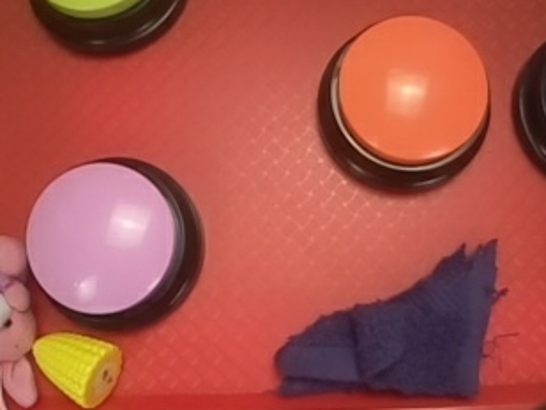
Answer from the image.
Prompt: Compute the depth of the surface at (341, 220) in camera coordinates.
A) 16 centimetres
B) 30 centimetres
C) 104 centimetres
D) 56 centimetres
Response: B) 30 centimetres

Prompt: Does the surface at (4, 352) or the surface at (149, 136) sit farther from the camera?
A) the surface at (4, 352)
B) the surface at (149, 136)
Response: B) the surface at (149, 136)

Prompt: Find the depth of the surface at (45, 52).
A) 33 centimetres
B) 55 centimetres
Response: A) 33 centimetres

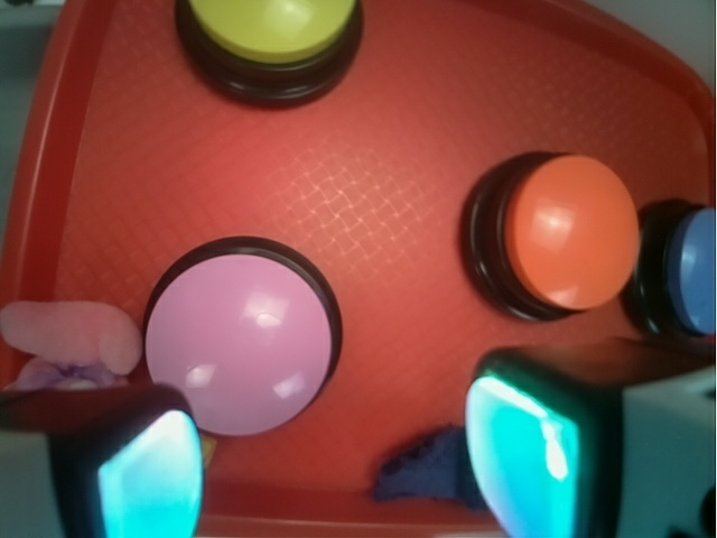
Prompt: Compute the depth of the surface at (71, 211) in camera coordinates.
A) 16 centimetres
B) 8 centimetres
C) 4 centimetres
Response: A) 16 centimetres

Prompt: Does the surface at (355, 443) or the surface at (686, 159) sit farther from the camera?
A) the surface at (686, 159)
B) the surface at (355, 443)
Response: A) the surface at (686, 159)

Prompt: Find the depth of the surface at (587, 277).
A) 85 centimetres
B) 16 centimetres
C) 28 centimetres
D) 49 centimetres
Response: B) 16 centimetres

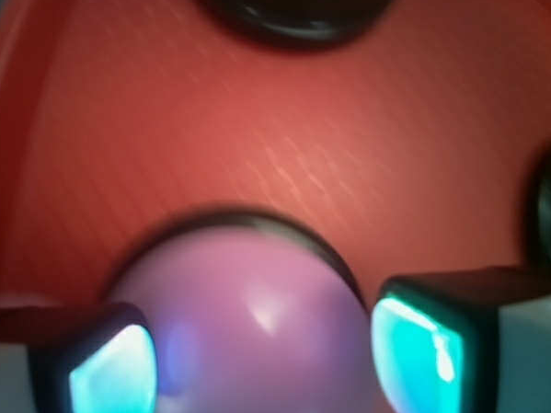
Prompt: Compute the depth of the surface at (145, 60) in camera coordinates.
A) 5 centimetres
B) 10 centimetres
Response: B) 10 centimetres

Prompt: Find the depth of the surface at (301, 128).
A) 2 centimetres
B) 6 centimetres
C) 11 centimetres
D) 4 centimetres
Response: C) 11 centimetres

